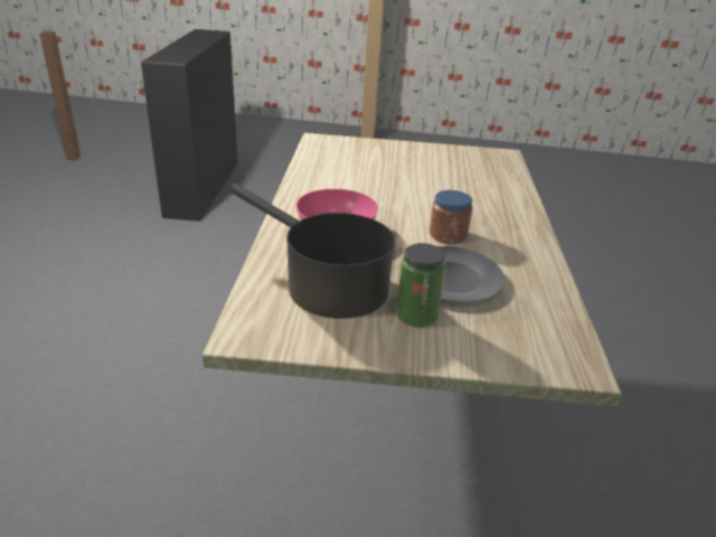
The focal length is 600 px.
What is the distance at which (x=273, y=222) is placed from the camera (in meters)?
1.380

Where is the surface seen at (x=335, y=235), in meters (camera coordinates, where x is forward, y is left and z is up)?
(1.208, 0.046, 0.067)

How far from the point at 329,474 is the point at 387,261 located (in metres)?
0.959

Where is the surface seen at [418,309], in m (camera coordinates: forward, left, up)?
(1.046, -0.107, -0.071)

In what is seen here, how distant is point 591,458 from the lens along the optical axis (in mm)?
1889

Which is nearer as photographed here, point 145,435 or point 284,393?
point 145,435

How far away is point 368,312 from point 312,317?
0.103 m

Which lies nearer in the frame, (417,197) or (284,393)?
(417,197)

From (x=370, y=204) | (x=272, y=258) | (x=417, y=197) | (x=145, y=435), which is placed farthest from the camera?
(x=145, y=435)

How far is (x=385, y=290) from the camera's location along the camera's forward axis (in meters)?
1.111

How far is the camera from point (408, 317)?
1.061m

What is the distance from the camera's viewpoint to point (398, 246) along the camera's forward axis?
4.313 feet

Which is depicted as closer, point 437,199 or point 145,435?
point 437,199

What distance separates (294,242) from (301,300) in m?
0.125

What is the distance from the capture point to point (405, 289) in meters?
1.040

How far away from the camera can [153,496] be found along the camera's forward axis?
5.539 feet

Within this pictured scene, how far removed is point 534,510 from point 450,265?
2.937ft

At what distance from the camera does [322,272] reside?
1.030 metres

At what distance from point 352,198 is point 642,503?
1.251 meters

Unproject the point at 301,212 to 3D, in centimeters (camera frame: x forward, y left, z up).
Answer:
(134.8, 12.7, 12.7)

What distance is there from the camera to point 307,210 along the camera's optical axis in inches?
53.96

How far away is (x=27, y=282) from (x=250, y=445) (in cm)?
135.2

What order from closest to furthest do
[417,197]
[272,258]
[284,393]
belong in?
[272,258], [417,197], [284,393]
